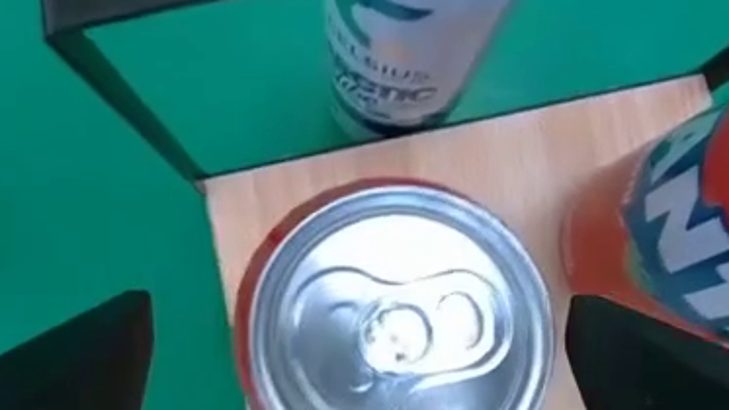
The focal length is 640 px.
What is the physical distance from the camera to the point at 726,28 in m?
0.301

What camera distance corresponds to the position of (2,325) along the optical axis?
268mm

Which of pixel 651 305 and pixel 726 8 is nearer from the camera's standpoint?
pixel 651 305

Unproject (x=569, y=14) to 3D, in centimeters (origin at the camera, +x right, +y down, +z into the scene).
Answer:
(9.3, -8.7, 30.1)

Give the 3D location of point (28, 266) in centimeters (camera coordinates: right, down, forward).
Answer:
(-15.2, 2.8, 27.2)

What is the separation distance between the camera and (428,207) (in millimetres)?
116

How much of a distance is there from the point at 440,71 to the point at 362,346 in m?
0.104

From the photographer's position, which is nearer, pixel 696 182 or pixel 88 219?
pixel 696 182

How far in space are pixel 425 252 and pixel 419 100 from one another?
4.20 inches

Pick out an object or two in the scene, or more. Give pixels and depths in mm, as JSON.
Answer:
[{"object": "upright silver-topped can", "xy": [393, 336], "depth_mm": 112}]

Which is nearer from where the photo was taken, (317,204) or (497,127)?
(317,204)

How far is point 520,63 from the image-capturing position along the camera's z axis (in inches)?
11.62

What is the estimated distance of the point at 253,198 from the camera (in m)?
0.237

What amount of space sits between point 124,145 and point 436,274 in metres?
0.213

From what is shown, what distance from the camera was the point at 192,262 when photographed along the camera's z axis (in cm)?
27.5

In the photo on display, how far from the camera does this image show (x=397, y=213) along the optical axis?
0.380ft

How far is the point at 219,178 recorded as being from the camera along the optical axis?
239 millimetres

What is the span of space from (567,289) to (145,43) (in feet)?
0.700
